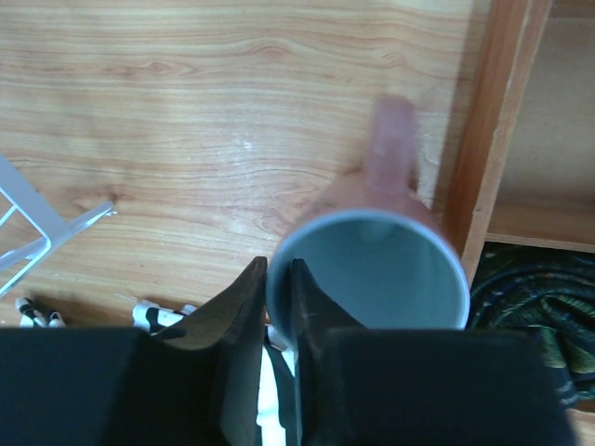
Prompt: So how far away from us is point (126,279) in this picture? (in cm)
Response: 25.8

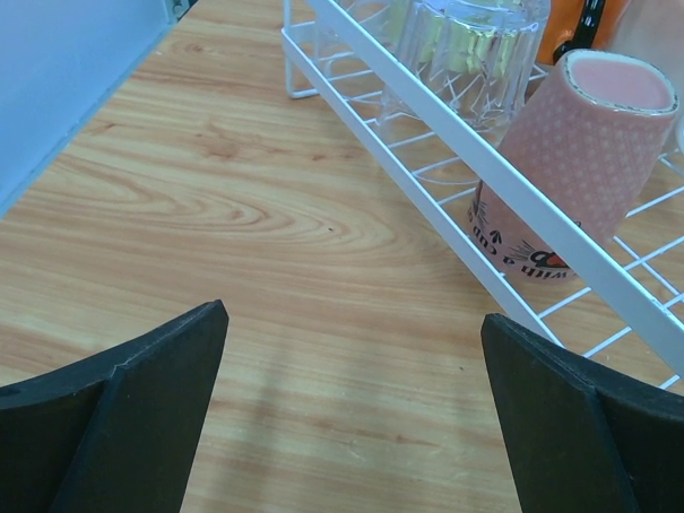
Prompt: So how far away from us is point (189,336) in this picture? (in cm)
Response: 12.1

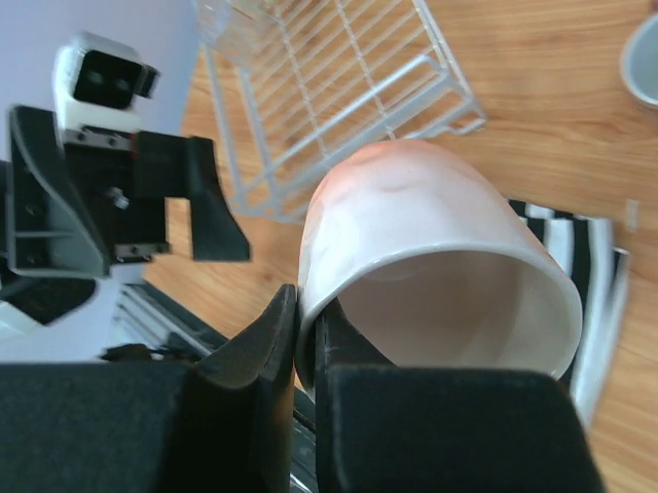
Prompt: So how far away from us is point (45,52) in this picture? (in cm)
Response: 63.2

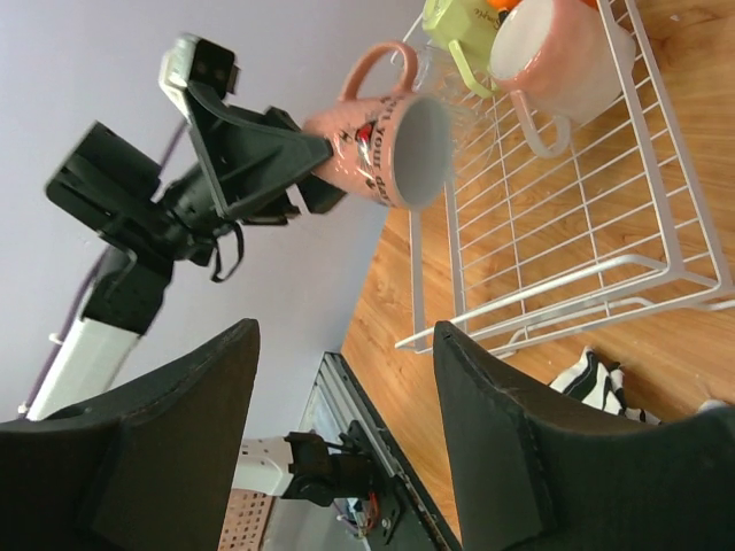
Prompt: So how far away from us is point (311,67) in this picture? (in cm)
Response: 75.0

